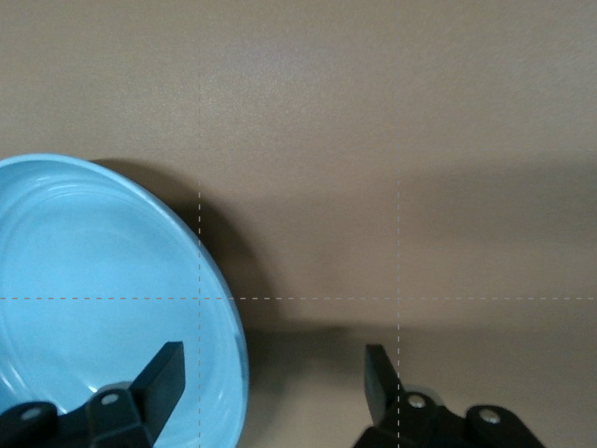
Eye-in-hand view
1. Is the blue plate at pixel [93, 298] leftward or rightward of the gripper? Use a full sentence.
To line up with the blue plate at pixel [93, 298], the gripper must shift left.
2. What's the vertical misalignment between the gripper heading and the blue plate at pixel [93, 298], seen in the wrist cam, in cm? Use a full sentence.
Seen from the wrist camera, the blue plate at pixel [93, 298] sits off the gripper axis vertically, at 1.4 cm up.
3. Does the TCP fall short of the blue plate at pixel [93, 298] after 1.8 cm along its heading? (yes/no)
yes
